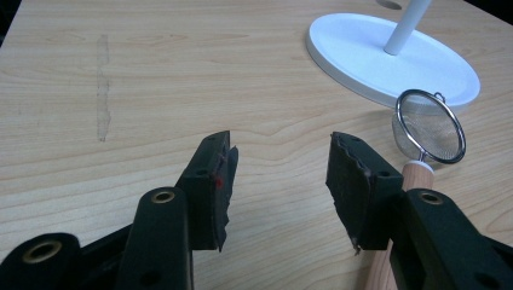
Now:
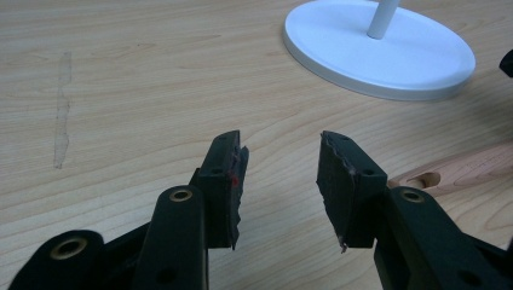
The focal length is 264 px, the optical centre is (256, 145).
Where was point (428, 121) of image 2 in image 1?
[437, 134]
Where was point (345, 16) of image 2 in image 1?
[363, 31]
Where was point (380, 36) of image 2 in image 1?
[396, 53]
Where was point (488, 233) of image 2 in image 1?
[488, 235]
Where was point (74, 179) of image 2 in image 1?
[117, 152]
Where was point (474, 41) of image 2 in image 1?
[478, 67]
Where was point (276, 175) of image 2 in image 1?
[303, 167]
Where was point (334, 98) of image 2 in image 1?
[353, 104]
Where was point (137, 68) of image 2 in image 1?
[171, 57]
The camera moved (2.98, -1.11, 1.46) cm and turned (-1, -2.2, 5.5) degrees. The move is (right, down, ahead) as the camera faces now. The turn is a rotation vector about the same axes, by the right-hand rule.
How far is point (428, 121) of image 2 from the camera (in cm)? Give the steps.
Match in image 1: (437, 134)
Lens distortion: small
Without the rotation = (437, 134) rotated by (1, 2.2, -5.5) degrees = (450, 111)
Disparity in x = 450 - 428 = 22 px
Pixels from centre = 450 - 256 = 194 px
Depth = (focal length × move right - pixels from centre × move ahead) / disparity = (264 × 2.98 - 194 × 1.46) / 22 = (786.72 - 283.24) / 22 = 503.48 / 22 = 22.9 cm
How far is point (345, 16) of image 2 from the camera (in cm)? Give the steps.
Match in image 1: (363, 31)
Lens distortion: small
Without the rotation = (363, 31) rotated by (1, 2.2, -5.5) degrees = (364, 13)
Disparity in x = 364 - 345 = 19 px
Pixels from centre = 364 - 256 = 108 px
Depth = (focal length × move right - pixels from centre × move ahead) / disparity = (264 × 2.98 - 108 × 1.46) / 19 = (786.72 - 157.68) / 19 = 629.04 / 19 = 33.1 cm
